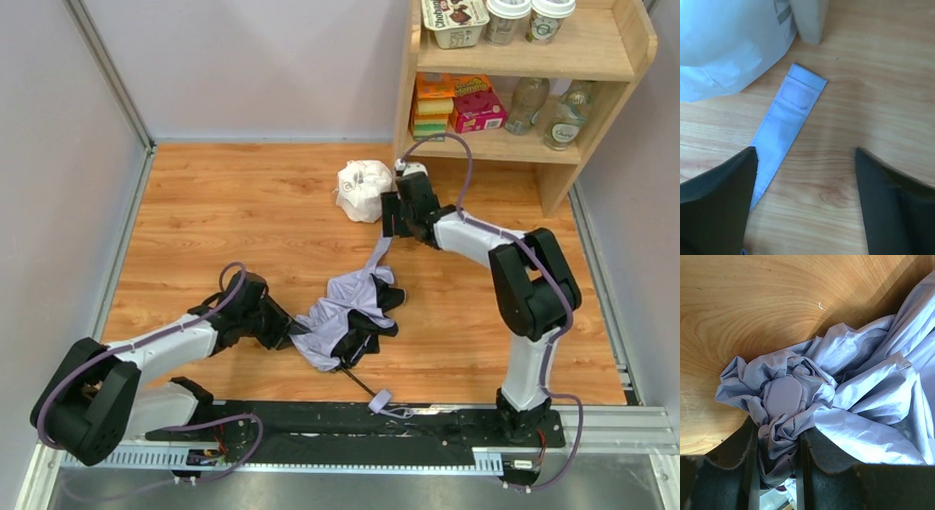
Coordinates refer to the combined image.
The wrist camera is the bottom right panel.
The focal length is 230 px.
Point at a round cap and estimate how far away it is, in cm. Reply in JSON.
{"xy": [783, 395], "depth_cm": 11.3}
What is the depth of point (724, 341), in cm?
10.0
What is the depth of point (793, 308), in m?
0.112
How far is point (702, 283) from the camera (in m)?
0.075
